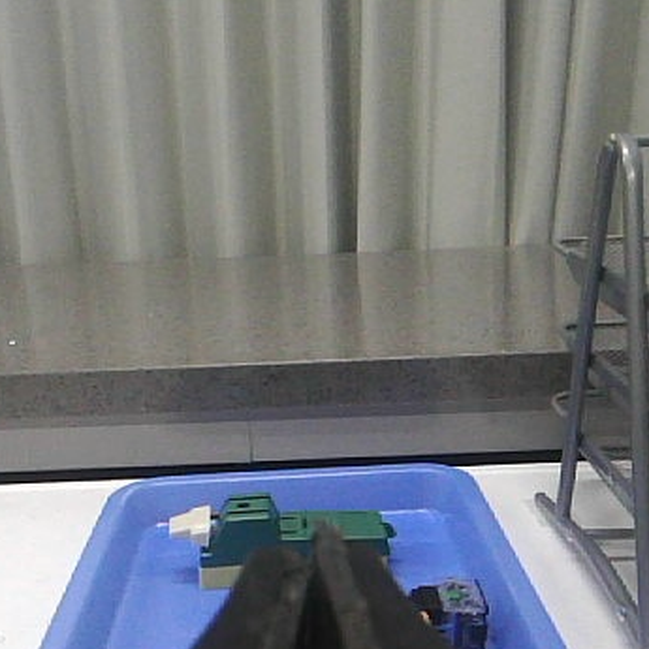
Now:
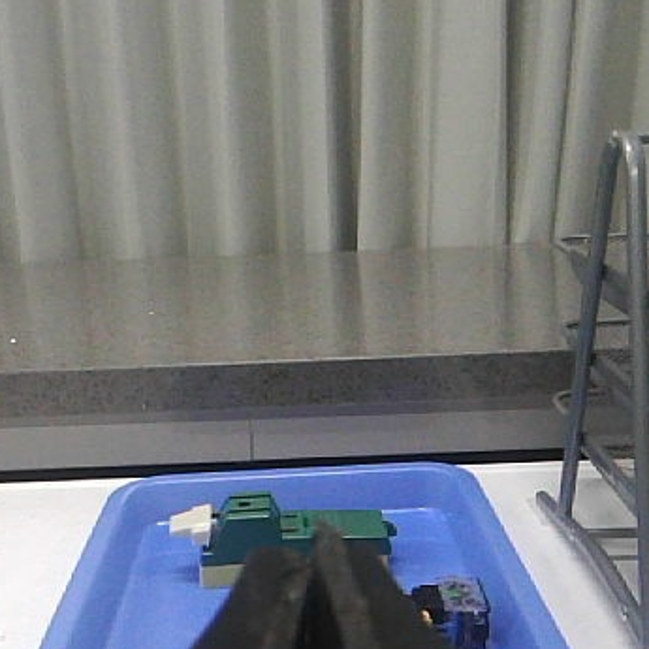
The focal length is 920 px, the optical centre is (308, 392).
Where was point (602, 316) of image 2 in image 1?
[601, 318]
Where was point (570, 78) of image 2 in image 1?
[569, 80]
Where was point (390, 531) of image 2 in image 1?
[389, 532]
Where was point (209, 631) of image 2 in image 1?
on the gripper
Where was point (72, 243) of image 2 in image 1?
[71, 245]
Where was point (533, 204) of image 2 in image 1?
[532, 206]
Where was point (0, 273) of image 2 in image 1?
[0, 275]
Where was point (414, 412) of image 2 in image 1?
[413, 414]
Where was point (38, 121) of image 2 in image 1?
[38, 123]
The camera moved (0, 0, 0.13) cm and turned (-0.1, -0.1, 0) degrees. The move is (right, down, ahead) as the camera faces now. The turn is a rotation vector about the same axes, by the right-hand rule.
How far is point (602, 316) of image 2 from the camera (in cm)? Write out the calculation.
In image 1: (601, 318)
Lens distortion: small
With the camera's turn undone = (601, 318) rotated by (0.1, 0.1, 0) degrees = (603, 316)
Disparity in x = 603 - 602 = 1 px, too small to triangulate
Depth by eye ≈ 57.3 cm
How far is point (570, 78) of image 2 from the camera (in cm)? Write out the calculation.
In image 1: (569, 80)
Lens distortion: small
With the camera's turn undone = (569, 80) rotated by (0.1, 0.1, 0) degrees = (571, 78)
Disparity in x = 571 - 570 = 1 px, too small to triangulate
Depth by eye ≈ 124.1 cm
